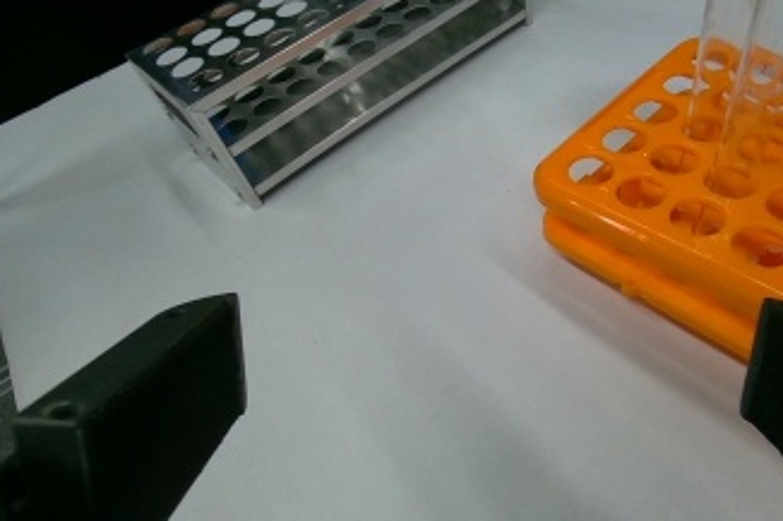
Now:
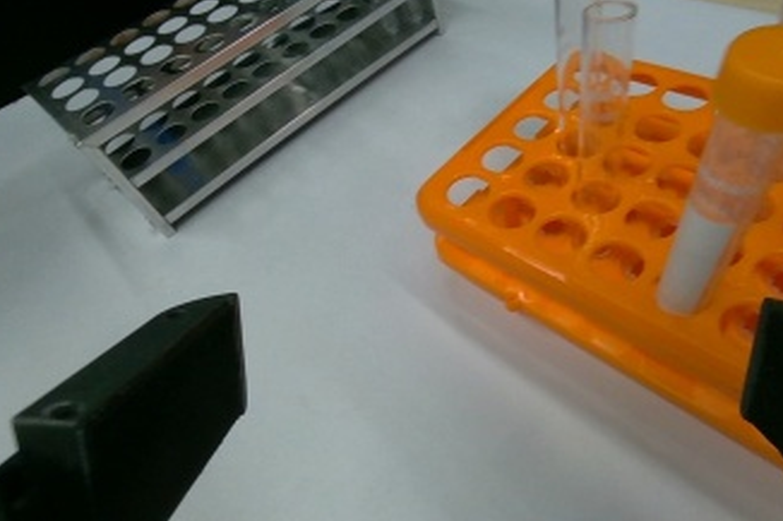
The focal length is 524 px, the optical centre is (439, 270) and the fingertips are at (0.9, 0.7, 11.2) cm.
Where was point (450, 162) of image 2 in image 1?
[568, 141]
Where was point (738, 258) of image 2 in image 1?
out of view
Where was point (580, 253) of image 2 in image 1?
[717, 236]
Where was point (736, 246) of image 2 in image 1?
out of view
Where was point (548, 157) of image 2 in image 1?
[674, 141]
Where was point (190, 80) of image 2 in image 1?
[294, 52]
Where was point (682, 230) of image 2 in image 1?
out of view
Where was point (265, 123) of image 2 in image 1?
[355, 102]
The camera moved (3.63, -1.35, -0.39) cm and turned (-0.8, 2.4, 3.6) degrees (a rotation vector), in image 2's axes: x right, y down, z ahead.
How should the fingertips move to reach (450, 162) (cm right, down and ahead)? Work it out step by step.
Same point in image 1: (568, 141)
Lens distortion: small
With the camera's turn undone = (568, 141) rotated by (0.8, -2.4, -3.6) degrees = (537, 127)
Disparity in x = 537 - 450 = 87 px
Pixels from centre = 537 - 439 = 98 px
Depth = (focal length × move right - pixels from centre × move ahead) / disparity = (524 × 3.63 - 98 × (-0.39)) / 87 = (1902.12 - (-38.22)) / 87 = 1940.34 / 87 = 22.3 cm
Right of the camera = (x - centre x) × depth / focal length = (450 - 439) × 22.3 / 524 = 0.5 cm
Down from the camera = (y - centre y) × depth / focal length = (162 - 270) × 22.3 / 524 = -4.6 cm
Offset = (right, down, depth) - fingertips = (0.5, -4.6, 22.3) - (0.9, 0.7, 11.2) = (-0.4, -5.3, 11.1) cm
Would the fingertips close on that exact spot? no
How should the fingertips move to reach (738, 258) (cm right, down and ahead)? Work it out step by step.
Same point in image 1: out of view, so can't triangulate
Depth ≈ 17.1 cm
Right of the camera = (x - centre x) × depth / focal length = (738 - 439) × 17.1 / 524 = 9.8 cm
Down from the camera = (y - centre y) × depth / focal length = (258 - 270) × 17.1 / 524 = -0.4 cm
Offset = (right, down, depth) - fingertips = (9.8, -0.4, 17.1) - (0.9, 0.7, 11.2) = (8.9, -1.1, 5.9) cm
Would the fingertips close on that exact spot? no
